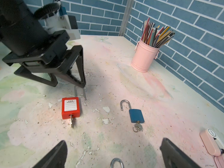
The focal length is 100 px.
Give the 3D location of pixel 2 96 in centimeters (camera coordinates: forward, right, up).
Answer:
(24.0, -25.7, -2.7)

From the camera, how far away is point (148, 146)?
244 mm

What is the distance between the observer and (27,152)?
0.593 ft

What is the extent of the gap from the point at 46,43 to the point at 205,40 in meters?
0.609

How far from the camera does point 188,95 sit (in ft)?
1.471

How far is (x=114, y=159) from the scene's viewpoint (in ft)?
0.668

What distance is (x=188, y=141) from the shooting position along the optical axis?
0.281 meters

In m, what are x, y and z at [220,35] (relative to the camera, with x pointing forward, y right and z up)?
(0.414, 0.443, 0.187)

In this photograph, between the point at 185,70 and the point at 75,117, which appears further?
the point at 185,70

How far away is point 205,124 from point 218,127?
0.055 m

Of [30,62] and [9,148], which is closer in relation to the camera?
[30,62]

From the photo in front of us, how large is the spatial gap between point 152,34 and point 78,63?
29.6 centimetres

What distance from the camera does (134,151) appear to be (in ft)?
0.747

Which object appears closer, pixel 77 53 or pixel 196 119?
pixel 77 53

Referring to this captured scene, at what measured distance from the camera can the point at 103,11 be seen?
0.665 metres

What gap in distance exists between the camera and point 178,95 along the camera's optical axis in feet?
1.417

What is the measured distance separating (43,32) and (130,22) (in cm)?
75.2
